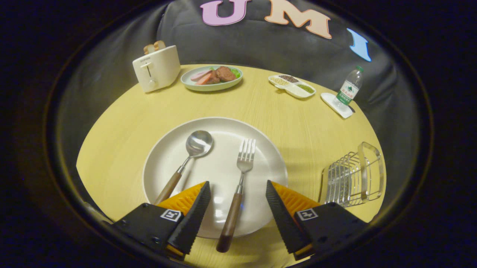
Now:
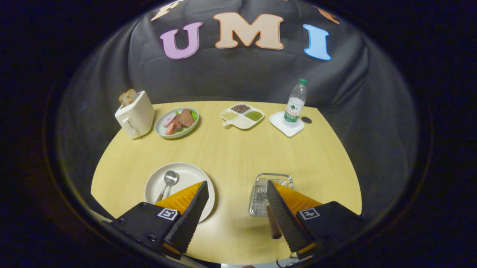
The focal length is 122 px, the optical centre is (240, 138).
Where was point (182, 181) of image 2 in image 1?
[219, 149]
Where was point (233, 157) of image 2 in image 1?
[292, 124]
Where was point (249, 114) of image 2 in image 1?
[300, 85]
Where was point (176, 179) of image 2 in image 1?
[209, 146]
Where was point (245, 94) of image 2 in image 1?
[287, 70]
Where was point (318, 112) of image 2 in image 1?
[357, 106]
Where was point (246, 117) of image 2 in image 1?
[299, 87]
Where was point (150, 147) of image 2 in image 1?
[170, 101]
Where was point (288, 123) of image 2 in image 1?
[339, 105]
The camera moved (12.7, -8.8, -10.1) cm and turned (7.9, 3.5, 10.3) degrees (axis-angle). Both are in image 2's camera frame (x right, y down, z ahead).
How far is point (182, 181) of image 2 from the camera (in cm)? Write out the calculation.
Match in image 1: (219, 149)
Lens distortion: too large to triangulate
Depth by eye: about 30.9 cm
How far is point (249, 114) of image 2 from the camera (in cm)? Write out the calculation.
Match in image 1: (300, 85)
Lens distortion: too large to triangulate
Depth by eye: about 53.9 cm
